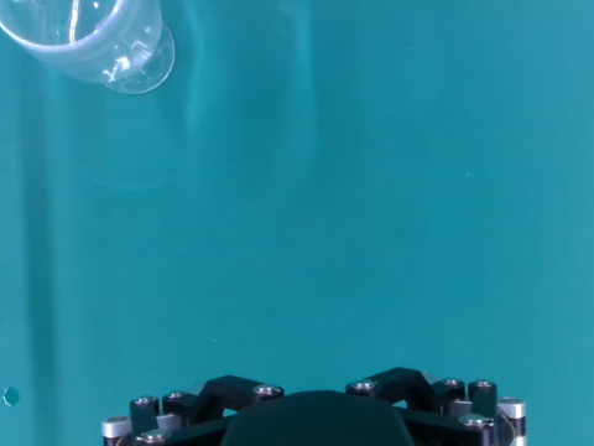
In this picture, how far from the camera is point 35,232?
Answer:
roughly 17.8 inches
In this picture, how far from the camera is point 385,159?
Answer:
roughly 17.5 inches
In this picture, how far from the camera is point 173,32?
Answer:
roughly 17.6 inches
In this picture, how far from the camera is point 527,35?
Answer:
roughly 17.4 inches
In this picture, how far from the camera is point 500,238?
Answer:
roughly 17.4 inches
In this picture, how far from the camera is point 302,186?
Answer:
roughly 17.6 inches
